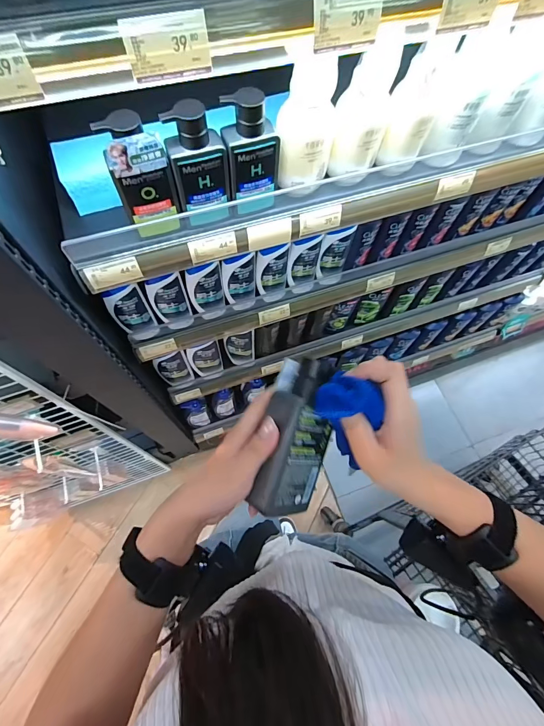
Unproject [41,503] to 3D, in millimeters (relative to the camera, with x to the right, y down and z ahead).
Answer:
(-569, 346, 855)

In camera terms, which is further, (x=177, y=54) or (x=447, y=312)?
(x=447, y=312)

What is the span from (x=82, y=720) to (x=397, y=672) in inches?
9.10

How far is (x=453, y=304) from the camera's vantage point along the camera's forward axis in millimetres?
1071

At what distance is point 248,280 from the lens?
0.61 m

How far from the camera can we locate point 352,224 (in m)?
0.58

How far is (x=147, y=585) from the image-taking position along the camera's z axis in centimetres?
28.2

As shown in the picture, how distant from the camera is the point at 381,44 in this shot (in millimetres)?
370

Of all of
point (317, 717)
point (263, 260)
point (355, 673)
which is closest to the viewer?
point (317, 717)

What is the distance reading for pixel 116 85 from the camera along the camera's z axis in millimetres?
283

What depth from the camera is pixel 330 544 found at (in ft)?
1.62

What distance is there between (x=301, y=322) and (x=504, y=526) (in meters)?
0.60

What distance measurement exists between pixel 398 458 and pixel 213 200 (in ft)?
1.20

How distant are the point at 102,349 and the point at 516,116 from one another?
0.71 m

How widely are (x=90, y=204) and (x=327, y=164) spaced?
32.5cm

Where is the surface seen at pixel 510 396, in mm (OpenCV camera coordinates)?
(1090, 151, 1583)

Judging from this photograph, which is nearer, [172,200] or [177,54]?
[177,54]

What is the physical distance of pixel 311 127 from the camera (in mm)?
419

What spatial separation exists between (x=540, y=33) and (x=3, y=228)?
2.147ft

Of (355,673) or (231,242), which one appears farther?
(231,242)

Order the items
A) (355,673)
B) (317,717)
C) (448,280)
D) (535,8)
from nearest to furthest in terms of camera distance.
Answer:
1. (317,717)
2. (355,673)
3. (535,8)
4. (448,280)

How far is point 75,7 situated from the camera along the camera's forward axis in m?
0.25

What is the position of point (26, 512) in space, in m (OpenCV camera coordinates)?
(-0.564, 0.343, 0.797)
